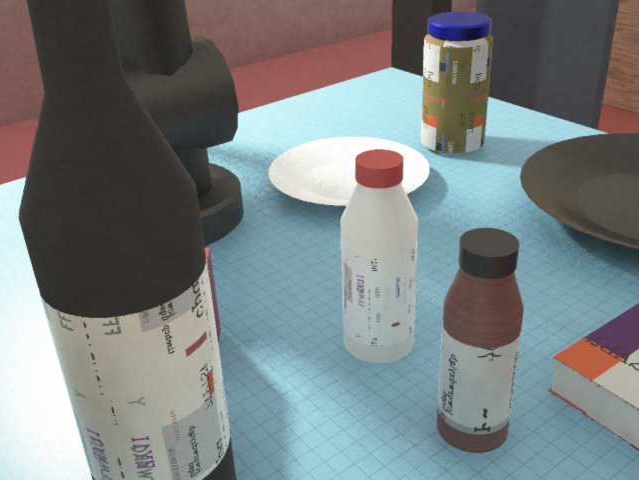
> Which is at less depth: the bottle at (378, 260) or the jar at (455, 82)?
bottle
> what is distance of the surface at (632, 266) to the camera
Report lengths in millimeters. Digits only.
588
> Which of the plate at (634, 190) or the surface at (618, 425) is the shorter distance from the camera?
surface at (618, 425)
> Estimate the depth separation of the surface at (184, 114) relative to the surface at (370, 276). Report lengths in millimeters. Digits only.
129
